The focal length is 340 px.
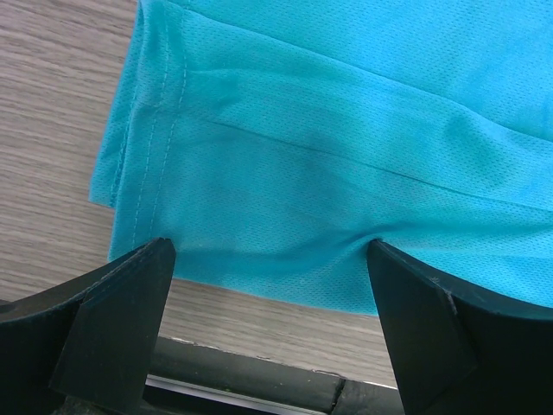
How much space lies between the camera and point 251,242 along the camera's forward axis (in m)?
0.150

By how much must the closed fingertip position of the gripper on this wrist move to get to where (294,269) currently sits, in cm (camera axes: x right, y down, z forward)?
(1.1, 0.9, 0.4)

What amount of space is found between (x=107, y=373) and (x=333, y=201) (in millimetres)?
101

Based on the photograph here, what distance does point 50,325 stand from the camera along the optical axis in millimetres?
69

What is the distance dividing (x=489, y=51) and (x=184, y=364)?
21.0cm

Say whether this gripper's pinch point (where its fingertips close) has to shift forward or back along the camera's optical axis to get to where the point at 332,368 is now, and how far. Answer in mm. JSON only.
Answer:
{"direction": "forward", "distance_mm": 21}

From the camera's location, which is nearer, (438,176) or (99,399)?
(99,399)

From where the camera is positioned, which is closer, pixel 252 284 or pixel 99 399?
pixel 99 399

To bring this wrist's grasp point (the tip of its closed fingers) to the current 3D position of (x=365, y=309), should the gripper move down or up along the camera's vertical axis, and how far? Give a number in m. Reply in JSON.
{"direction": "down", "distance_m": 0.028}

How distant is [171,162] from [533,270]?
17.1 centimetres

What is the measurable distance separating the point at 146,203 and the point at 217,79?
0.197ft

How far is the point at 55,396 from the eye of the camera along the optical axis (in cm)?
7.2

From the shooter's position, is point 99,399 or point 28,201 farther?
point 28,201

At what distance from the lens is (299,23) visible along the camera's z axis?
0.131 metres

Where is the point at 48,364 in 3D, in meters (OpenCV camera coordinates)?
(-0.046, 0.031, 0.068)

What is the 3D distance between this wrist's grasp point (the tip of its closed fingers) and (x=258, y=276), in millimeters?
14

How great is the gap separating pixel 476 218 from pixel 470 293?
7.3 centimetres

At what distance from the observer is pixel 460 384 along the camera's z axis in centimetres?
7.8

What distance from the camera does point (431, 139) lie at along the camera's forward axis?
141mm

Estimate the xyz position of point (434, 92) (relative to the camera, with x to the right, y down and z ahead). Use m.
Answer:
(0.064, -0.048, 0.137)

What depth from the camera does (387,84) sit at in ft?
0.447

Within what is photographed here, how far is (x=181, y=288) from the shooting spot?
0.159 metres

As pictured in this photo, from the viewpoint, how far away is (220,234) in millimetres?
149

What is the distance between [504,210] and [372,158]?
2.49 inches

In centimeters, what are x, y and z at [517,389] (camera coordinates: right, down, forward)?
(4.5, 3.4, 6.3)
